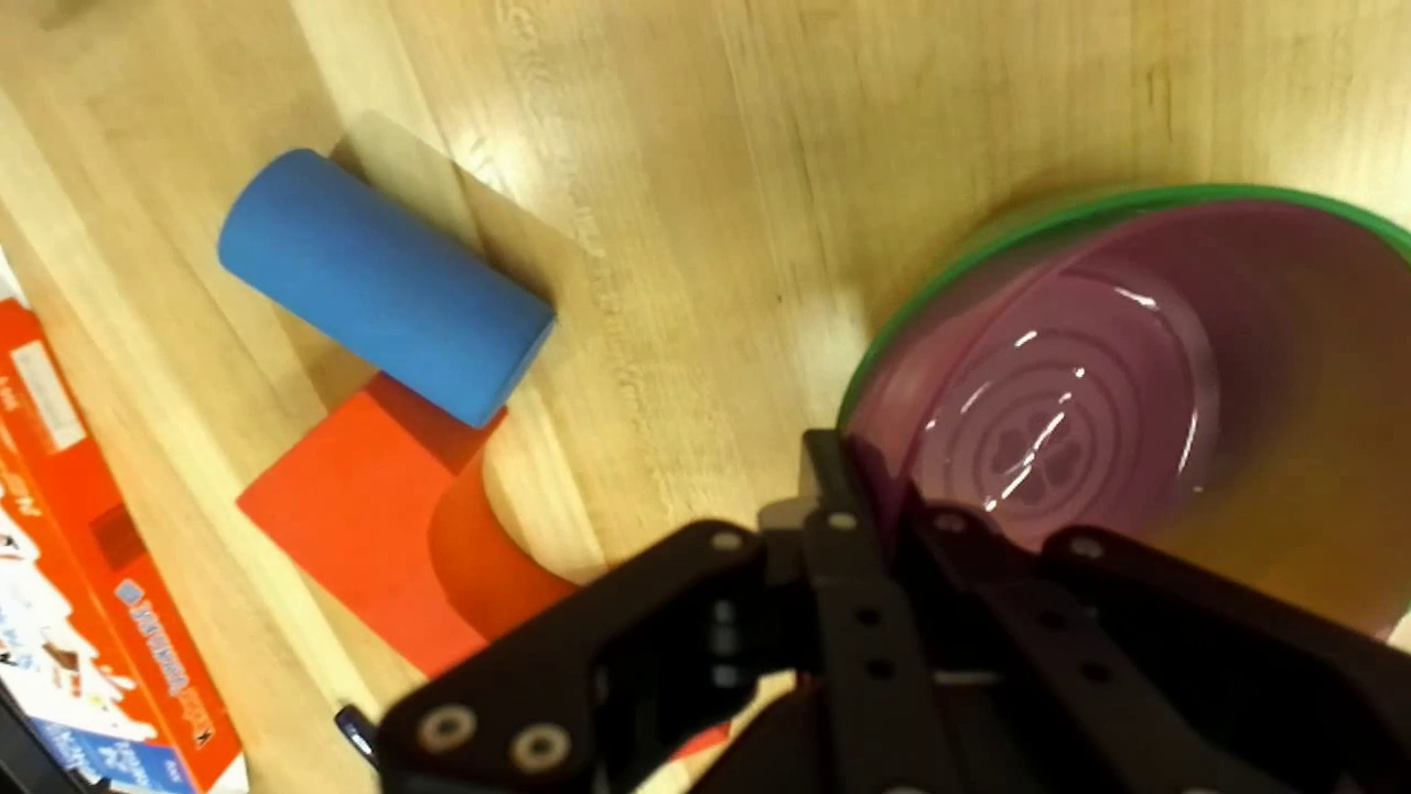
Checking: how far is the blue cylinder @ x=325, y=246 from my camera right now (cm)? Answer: roughly 20.2 centimeters
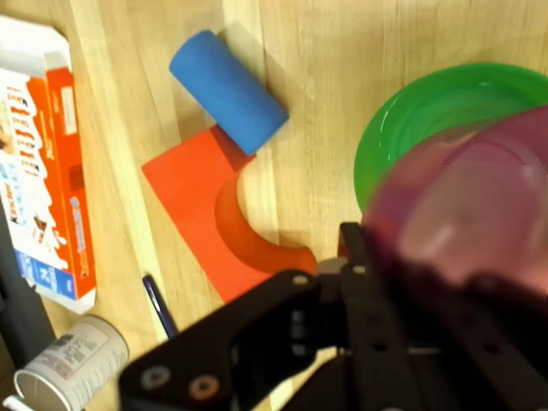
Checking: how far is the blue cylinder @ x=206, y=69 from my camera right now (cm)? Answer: roughly 26.8 centimeters
